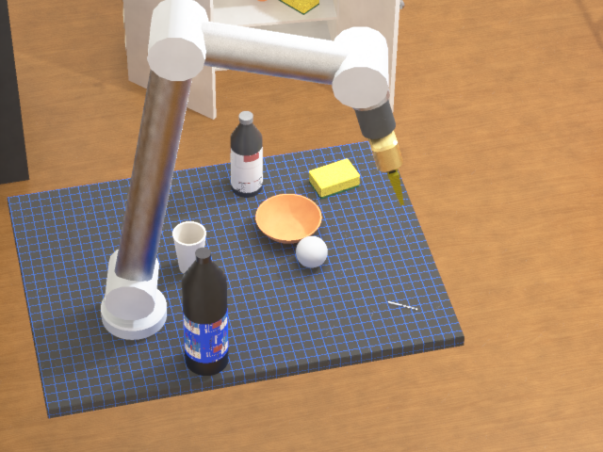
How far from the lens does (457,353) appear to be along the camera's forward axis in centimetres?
513.3

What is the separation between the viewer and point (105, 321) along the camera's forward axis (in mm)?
3897

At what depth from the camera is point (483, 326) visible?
5203 mm

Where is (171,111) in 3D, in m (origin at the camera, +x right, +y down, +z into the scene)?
(-0.238, -0.209, 3.488)

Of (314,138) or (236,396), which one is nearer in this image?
(236,396)

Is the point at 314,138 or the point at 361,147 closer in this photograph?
the point at 361,147

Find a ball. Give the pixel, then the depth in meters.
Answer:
(311, 251), 4.001 meters

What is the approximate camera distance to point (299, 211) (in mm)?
4146

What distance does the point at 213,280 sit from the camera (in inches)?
144.33

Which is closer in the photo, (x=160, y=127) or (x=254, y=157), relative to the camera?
(x=160, y=127)

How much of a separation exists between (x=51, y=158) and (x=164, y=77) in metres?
2.298

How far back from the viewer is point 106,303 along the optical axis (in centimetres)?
383.6

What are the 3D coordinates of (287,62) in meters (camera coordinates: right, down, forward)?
(-0.025, -0.294, 3.434)

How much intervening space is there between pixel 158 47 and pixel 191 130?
7.833 ft

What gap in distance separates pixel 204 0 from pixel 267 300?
1.695 meters

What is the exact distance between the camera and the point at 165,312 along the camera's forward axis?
391.5cm

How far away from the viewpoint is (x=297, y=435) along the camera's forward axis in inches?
194.14

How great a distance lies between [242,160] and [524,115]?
6.180 ft
